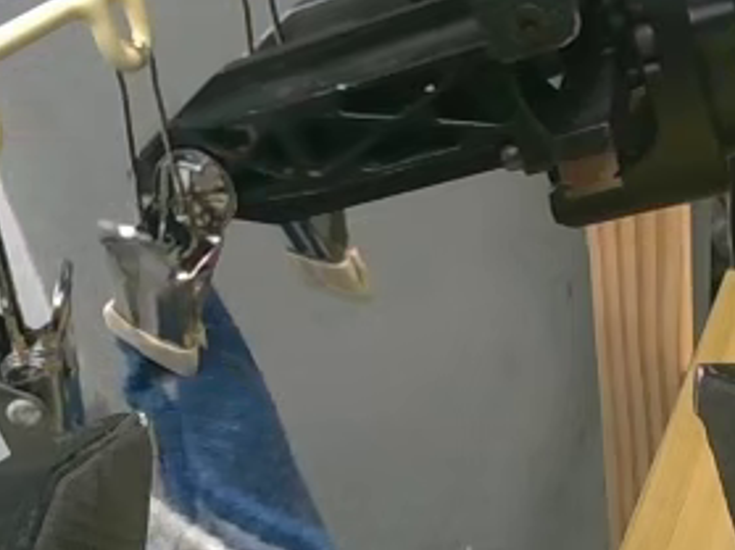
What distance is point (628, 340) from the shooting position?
51.7 centimetres

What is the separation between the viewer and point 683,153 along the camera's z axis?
0.527 ft

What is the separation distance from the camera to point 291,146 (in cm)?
17.4

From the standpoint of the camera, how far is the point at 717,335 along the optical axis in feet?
1.666

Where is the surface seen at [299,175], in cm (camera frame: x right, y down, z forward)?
(-1.1, -1.7, 17.7)

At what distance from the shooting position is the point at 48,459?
0.086 m

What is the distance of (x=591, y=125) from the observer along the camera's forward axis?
0.158 m

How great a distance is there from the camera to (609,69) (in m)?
0.156

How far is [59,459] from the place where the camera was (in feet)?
0.281

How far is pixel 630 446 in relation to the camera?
0.541m
